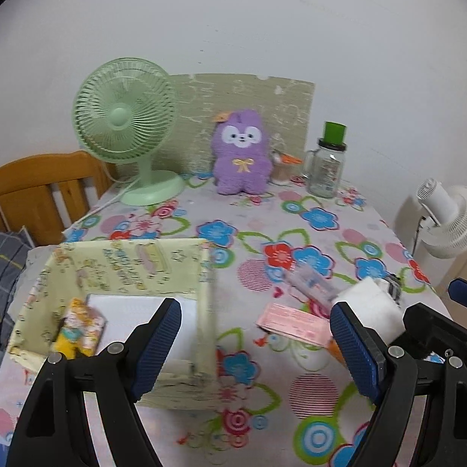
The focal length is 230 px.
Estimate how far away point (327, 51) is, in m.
0.44
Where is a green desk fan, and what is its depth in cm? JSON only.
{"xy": [126, 127], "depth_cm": 33.3}
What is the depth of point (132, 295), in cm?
26.5
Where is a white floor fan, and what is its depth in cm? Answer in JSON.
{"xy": [451, 217], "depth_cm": 56.4}
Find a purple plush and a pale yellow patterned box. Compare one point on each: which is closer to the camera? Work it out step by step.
Purple plush: pixel (242, 154), depth ≈ 49.9 cm
Pale yellow patterned box: pixel (131, 266), depth ≈ 24.2 cm
Compare the depths: 24.2 < 49.9
Closer: pale yellow patterned box
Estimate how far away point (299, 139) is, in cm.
60.5
